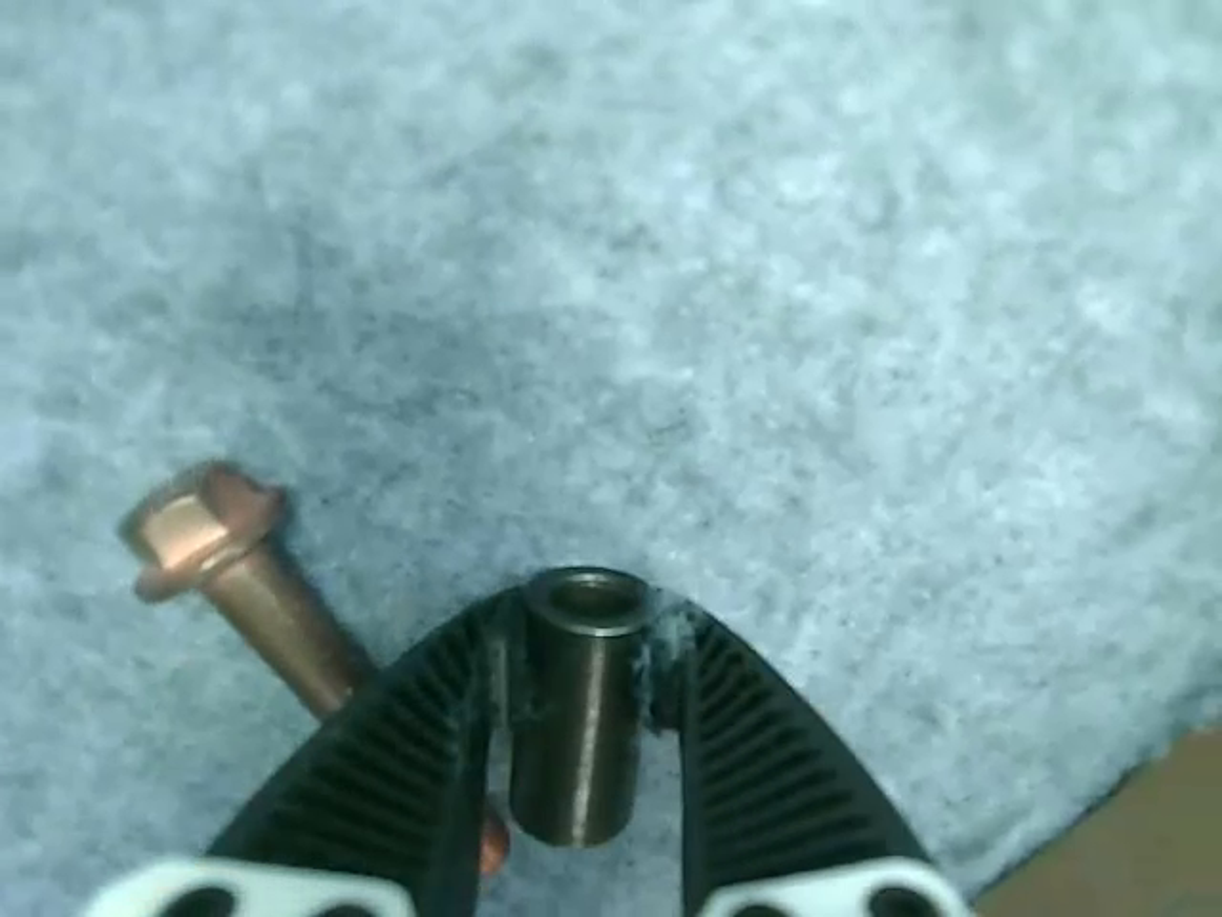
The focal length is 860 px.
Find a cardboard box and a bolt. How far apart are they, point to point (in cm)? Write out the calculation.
Cardboard box: pixel (1142, 858), depth ≈ 12.1 cm
Bolt: pixel (197, 533), depth ≈ 10.2 cm
Offset in the image plane ≈ 13.1 cm
Depth offset = 12.1 - 10.2 = 1.9 cm
Straight-line distance = √(offset in the image plane² + depth offset²) = √(13.1² + 1.9²) = 13.2 cm
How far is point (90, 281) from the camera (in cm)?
10.4
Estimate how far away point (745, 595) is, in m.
0.120
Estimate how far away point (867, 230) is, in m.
0.099
